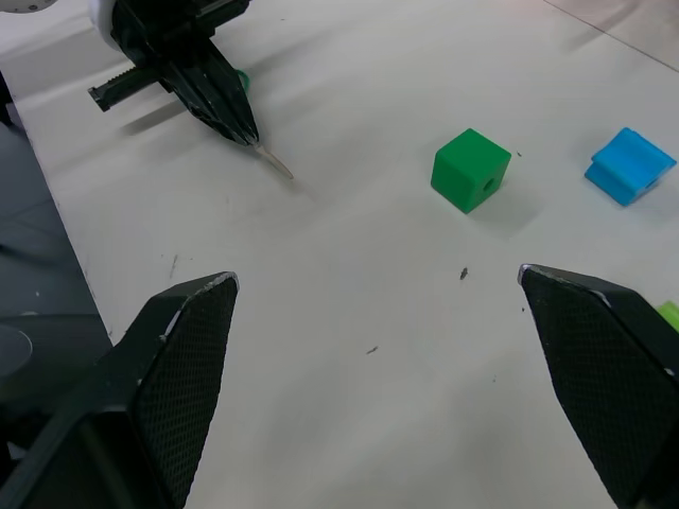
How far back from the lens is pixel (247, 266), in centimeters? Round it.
Depth: 22 centimeters.
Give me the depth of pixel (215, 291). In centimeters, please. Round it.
Depth: 9 centimeters.
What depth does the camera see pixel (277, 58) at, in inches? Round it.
It's 13 inches away.
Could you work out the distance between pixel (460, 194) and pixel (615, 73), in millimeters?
Looks like 186 millimeters.
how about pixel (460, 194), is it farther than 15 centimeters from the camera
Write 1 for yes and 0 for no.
1
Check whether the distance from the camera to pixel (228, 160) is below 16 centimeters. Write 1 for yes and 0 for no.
0
